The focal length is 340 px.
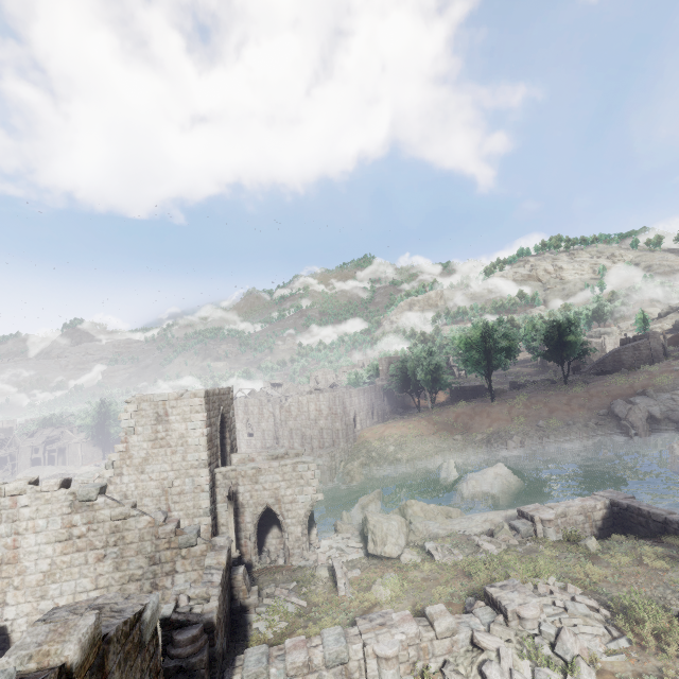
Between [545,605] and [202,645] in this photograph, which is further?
[545,605]

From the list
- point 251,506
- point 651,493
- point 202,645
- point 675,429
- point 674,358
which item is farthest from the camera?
point 674,358

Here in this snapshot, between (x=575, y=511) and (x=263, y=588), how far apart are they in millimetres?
15936

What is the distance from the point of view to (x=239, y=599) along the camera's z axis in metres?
13.9

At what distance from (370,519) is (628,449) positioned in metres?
33.4

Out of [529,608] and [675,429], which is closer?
[529,608]

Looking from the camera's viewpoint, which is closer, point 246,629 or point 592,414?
point 246,629

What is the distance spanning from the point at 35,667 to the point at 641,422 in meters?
50.0

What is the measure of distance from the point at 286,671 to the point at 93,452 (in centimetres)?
8674

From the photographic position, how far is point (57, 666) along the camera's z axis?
11.3ft

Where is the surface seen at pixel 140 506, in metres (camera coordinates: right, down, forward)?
(-10.53, 8.84, 17.97)

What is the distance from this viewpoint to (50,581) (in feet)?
41.5

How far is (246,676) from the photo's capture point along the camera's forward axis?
919cm

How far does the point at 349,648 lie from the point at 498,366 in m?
42.3

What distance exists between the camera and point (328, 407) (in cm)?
4616

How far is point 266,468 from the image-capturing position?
19.5 m

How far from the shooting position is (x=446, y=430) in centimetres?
4712

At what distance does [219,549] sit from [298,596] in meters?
4.24

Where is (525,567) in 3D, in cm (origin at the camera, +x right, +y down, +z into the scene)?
(757, 925, 1380)

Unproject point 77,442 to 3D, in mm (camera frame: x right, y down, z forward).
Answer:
(-57099, 22585, 74125)

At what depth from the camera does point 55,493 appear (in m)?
13.1

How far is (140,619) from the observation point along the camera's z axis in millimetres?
5430

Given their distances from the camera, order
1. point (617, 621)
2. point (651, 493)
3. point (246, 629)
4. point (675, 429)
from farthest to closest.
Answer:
point (675, 429) > point (651, 493) > point (246, 629) > point (617, 621)
